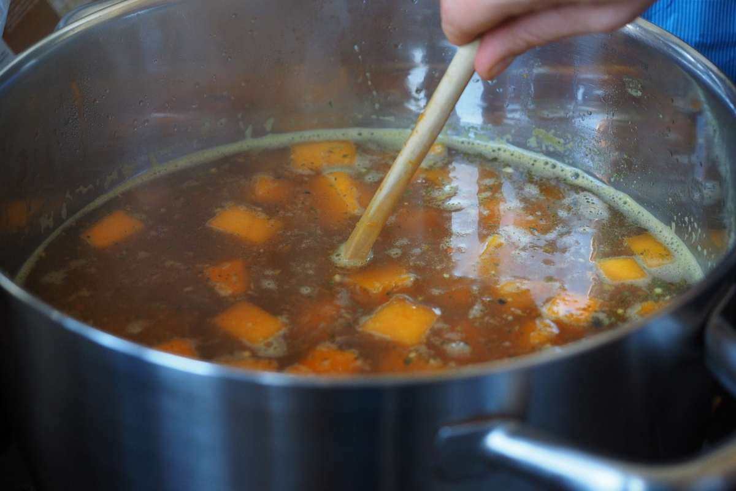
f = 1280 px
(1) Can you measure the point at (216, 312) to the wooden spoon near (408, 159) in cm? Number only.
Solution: 10.6
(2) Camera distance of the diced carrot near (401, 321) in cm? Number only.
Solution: 54.6
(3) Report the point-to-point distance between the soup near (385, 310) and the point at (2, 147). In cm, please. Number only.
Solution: 17.9
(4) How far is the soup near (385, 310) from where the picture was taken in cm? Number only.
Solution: 55.3
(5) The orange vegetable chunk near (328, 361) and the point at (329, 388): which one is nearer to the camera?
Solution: point at (329, 388)
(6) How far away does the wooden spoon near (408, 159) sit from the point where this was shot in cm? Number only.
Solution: 54.9
